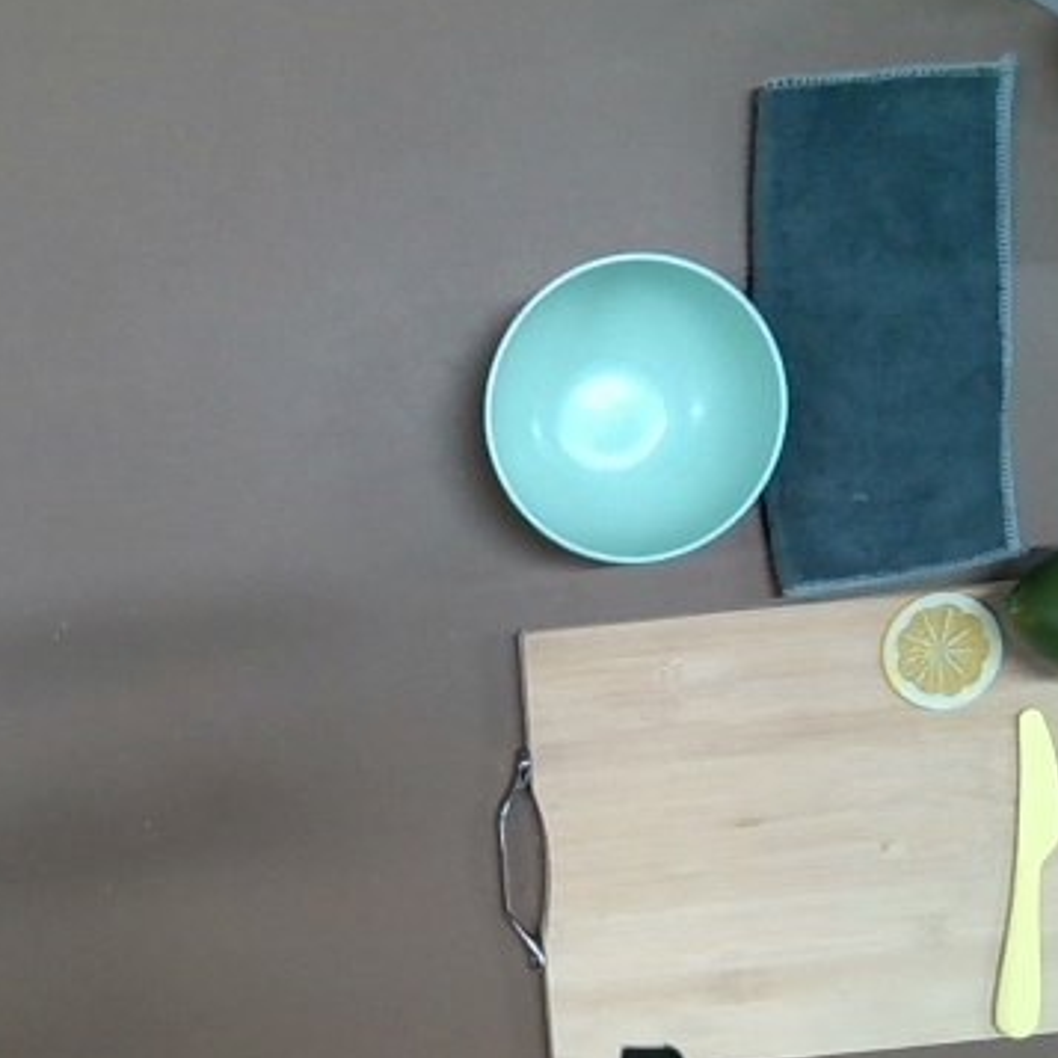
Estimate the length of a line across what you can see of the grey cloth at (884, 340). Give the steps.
Physical size ≈ 23.8 cm
Edge pixels: (879, 71), (889, 581)
Apparent size = √((889 − 879)² + (581 − 71)²) = 510 px
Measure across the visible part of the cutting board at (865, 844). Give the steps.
Physical size ≈ 23.5 cm
Edge pixels: (842, 599), (884, 1047)
Apparent size = √((884 − 842)² + (1047 − 599)²) = 450 px
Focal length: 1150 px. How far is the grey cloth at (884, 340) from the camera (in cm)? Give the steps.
Depth = focal length × physical size ÷ apparent size = 1150 × 23.8 ÷ 510 = 53.7 cm
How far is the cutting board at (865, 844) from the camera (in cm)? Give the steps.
Depth = focal length × physical size ÷ apparent size = 1150 × 23.5 ÷ 450 = 60.1 cm
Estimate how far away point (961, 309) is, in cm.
54.3
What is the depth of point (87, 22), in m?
0.522
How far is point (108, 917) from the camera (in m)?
0.585
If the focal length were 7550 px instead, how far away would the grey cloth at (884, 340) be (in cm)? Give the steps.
Depth = focal length × physical size ÷ apparent size = 7550 × 23.8 ÷ 510 = 352.3 cm
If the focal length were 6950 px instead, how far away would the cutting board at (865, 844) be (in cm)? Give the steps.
Depth = focal length × physical size ÷ apparent size = 6950 × 23.5 ÷ 450 = 362.9 cm
